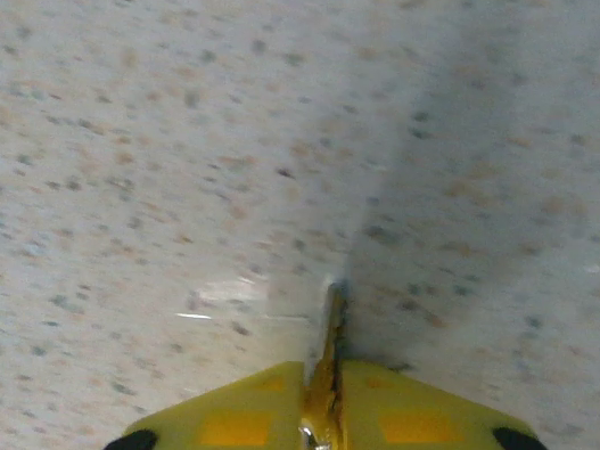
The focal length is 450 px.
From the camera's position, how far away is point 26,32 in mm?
88

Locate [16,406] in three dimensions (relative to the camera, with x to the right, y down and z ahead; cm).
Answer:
(-7.6, 4.9, 12.2)

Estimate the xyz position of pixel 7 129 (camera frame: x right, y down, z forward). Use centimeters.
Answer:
(-6.2, -2.0, 9.6)

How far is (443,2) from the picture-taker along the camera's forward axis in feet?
0.222

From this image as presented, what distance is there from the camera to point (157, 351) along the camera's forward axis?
4.09 inches

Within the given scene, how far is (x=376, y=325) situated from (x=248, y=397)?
0.093 ft

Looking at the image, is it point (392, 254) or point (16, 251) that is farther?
point (16, 251)

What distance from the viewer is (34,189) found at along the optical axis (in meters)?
0.099

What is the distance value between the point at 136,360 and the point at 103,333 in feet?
0.033

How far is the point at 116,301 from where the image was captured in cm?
10.2

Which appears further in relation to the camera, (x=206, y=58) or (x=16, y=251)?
(x=16, y=251)

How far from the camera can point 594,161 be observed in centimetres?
6.9

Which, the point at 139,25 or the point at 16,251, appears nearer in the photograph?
the point at 139,25

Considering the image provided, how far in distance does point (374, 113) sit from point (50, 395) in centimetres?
10.9

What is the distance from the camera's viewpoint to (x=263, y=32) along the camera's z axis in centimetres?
7.6

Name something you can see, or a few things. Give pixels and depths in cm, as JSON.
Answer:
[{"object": "tabletop", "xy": [121, 111], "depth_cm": 8.8}, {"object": "key", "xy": [334, 307], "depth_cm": 8.8}]

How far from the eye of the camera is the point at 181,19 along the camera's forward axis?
79 millimetres

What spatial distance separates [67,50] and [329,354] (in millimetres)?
79
